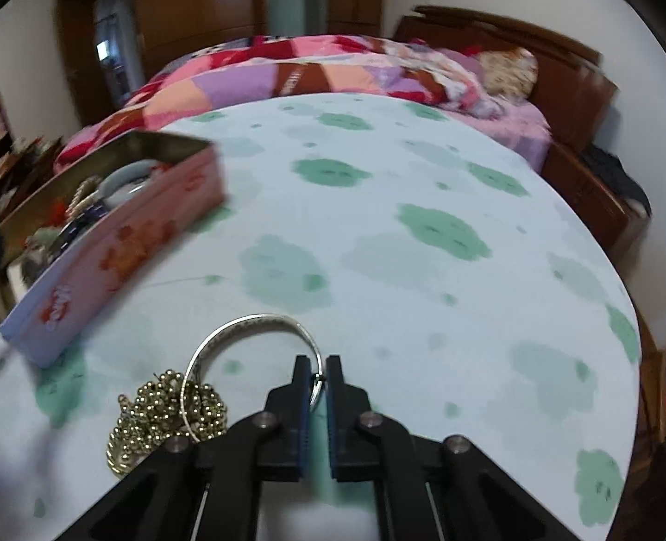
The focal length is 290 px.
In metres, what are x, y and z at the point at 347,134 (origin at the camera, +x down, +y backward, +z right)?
(-0.149, -0.284, 0.017)

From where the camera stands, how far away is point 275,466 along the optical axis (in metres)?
0.060

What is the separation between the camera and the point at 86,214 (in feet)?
0.507

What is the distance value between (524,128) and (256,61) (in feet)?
3.681

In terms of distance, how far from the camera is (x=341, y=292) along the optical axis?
0.154 metres

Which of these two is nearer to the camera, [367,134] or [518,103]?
[367,134]

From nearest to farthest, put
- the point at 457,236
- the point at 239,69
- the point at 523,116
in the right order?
the point at 457,236
the point at 239,69
the point at 523,116

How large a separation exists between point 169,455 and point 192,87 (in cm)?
91.8

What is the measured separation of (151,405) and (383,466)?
0.344 ft

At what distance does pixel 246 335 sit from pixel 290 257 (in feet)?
0.183

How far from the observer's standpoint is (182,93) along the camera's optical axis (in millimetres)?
630

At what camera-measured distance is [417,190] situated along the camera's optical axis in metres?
0.220

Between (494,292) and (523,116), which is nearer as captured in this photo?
(494,292)

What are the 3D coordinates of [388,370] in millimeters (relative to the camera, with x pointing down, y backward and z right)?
(46, -124, 26)

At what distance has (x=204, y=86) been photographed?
2.113 feet

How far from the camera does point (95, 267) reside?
12.2cm

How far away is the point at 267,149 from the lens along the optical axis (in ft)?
0.857

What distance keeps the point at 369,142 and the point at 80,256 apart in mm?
270

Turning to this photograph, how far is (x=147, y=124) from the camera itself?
0.608 meters

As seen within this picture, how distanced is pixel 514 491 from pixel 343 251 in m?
0.151

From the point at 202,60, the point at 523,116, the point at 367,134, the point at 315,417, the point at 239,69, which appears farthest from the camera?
the point at 523,116

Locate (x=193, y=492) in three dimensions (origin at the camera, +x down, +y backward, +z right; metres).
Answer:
(0.058, -0.051, -0.036)

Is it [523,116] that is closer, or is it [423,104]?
[423,104]
